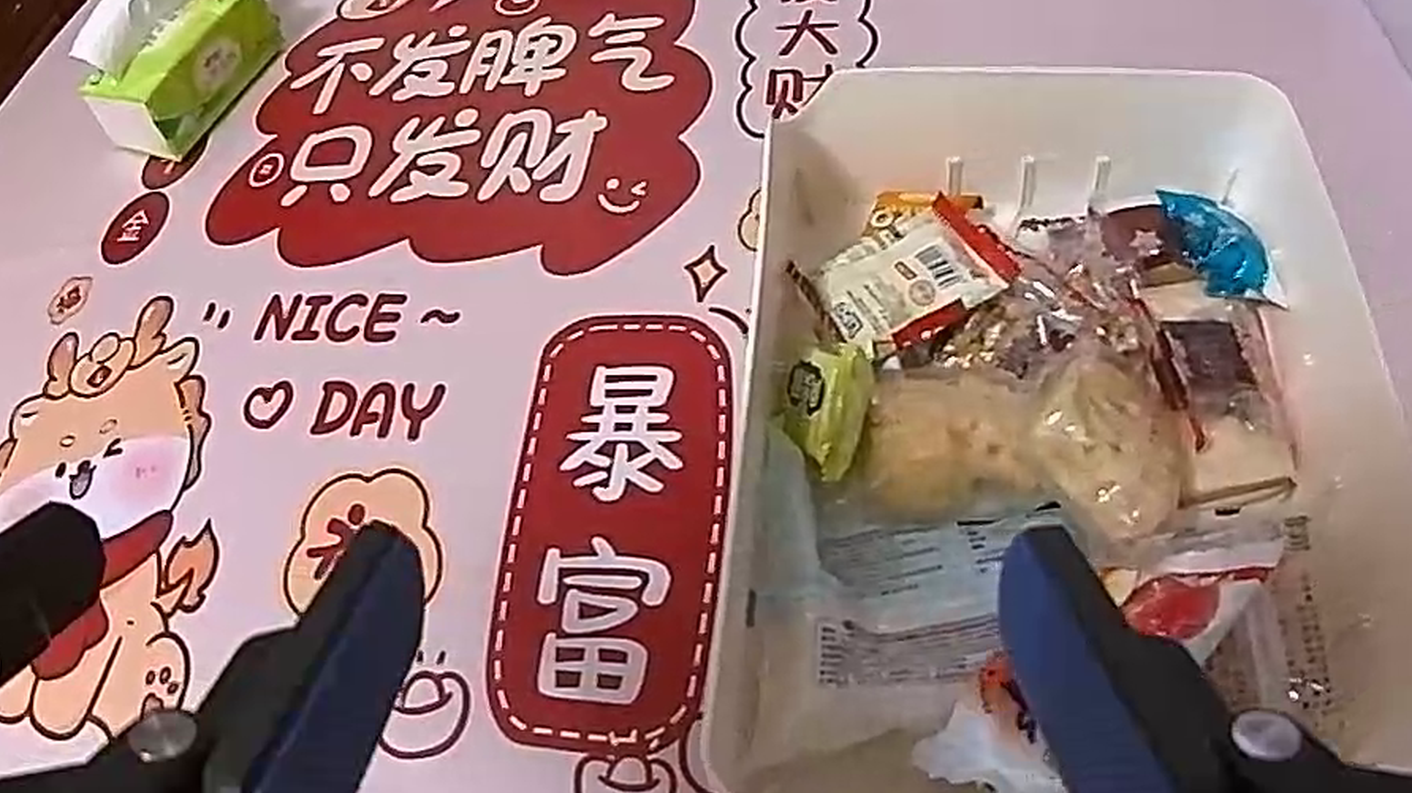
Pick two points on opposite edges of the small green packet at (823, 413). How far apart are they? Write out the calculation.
Physical size: about 5.0 cm
Endpoints: (810, 473), (839, 342)
Size in pixels = sqrt((839 - 810)^2 + (473 - 342)^2) = 134 px
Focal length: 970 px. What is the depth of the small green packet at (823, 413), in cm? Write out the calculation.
Depth = focal length * physical size / size in pixels = 970 * 5.0 / 134 = 36.2 cm
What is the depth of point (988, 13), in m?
0.586
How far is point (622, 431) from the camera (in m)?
0.432
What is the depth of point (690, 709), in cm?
34.7
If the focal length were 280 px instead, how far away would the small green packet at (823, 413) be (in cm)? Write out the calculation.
Depth = focal length * physical size / size in pixels = 280 * 5.0 / 134 = 10.4 cm
